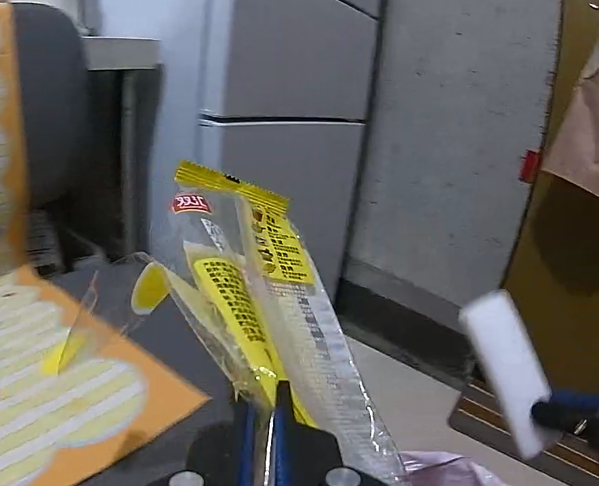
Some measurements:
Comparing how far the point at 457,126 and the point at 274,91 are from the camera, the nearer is the point at 274,91.
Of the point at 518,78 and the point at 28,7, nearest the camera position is the point at 28,7.
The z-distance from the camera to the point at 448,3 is 89 cm.
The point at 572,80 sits 72 cm from the camera.
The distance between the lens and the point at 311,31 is 72 cm.
